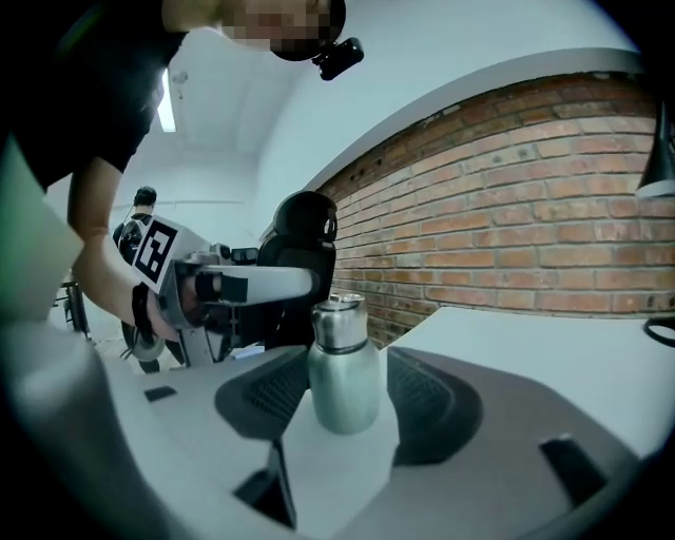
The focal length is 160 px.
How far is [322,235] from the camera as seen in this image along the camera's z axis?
22.40 inches

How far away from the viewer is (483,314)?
366mm

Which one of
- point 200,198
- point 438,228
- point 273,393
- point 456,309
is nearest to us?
point 273,393

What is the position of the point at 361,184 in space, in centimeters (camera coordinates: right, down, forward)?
(10.8, -44.9, 77.4)

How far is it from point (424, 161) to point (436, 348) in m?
0.62

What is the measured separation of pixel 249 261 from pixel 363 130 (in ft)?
5.60

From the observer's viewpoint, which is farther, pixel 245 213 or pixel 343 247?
pixel 245 213

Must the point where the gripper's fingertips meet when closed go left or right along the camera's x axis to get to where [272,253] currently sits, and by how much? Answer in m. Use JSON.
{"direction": "left", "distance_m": 0.166}

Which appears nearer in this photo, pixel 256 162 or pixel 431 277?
pixel 431 277

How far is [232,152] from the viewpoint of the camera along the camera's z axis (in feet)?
8.83

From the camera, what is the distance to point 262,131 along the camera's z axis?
2318mm

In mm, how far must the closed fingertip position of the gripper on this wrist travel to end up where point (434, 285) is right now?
542

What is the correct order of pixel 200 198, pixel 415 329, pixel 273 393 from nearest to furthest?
1. pixel 273 393
2. pixel 415 329
3. pixel 200 198

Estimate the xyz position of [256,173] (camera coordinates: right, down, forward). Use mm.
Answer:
(-1805, -2050, 2866)

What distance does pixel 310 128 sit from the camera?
87.9 cm

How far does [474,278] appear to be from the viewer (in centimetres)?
41.1

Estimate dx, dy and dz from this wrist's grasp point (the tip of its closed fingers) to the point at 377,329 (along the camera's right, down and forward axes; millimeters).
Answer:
(193, 260, 667)

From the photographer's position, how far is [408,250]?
600 mm

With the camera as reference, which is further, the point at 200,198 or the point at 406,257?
the point at 200,198

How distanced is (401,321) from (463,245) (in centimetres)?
39.9

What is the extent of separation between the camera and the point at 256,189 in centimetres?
283.9

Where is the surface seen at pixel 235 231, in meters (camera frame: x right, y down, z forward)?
(-2.074, -0.737, 2.745)

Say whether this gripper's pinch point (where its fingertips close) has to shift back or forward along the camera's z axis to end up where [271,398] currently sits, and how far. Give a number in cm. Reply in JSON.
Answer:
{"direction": "back", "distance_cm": 3.3}

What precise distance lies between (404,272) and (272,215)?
1.70 meters

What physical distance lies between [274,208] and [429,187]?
162.9 centimetres

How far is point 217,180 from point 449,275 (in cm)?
401.5

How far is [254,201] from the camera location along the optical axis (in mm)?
2988
